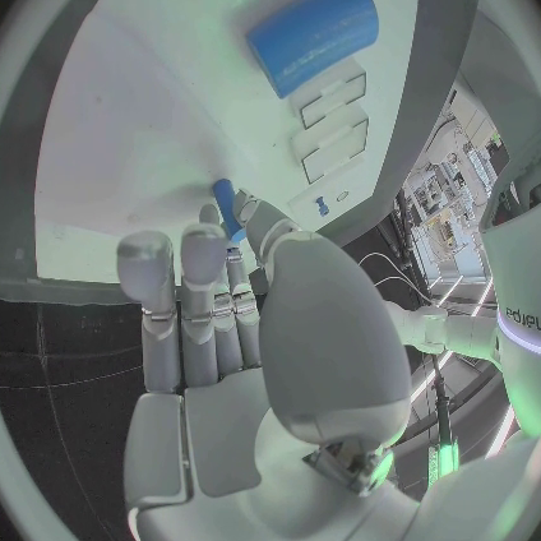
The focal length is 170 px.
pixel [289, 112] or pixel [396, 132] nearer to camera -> Pixel [289, 112].
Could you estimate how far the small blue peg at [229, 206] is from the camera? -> About 0.128 m.
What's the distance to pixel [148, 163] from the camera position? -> About 0.093 m.
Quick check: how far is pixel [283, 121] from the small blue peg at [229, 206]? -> About 0.069 m.
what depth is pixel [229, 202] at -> About 0.128 m.
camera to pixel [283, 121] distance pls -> About 0.114 m.
